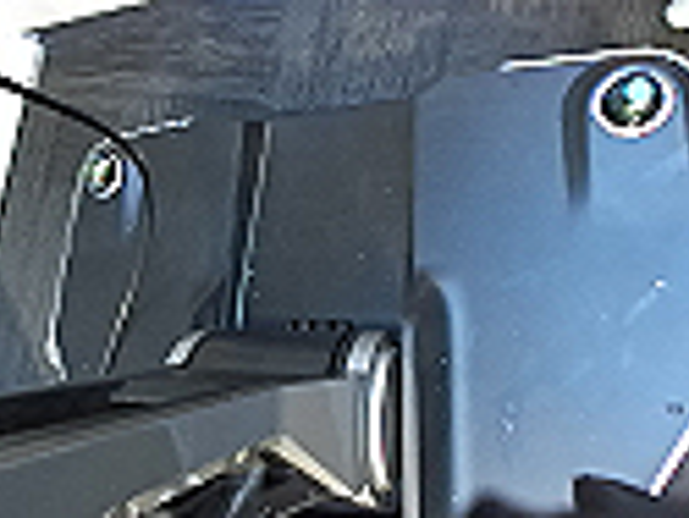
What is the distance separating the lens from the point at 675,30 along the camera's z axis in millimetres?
664

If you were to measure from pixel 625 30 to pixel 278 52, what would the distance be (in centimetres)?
54.0

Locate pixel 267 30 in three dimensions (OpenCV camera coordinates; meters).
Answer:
(-0.139, -0.411, 0.863)

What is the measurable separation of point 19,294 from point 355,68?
0.771m

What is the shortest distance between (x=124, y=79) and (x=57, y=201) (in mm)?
270

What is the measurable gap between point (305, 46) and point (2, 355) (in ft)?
2.694

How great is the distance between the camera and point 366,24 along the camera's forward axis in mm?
801

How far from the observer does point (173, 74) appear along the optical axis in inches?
35.34

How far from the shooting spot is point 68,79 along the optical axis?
38.34 inches

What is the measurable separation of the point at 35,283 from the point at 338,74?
0.696 metres

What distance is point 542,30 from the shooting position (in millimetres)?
713

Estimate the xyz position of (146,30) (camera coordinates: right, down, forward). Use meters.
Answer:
(-0.385, -0.444, 0.926)

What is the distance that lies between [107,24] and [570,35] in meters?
0.856

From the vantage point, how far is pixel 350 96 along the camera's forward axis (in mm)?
790

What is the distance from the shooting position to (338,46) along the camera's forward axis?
81.4 centimetres

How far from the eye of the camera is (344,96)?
794 millimetres

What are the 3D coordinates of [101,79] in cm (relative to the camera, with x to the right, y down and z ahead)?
(-48.2, -35.6, 94.5)

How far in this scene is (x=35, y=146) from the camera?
96.7cm
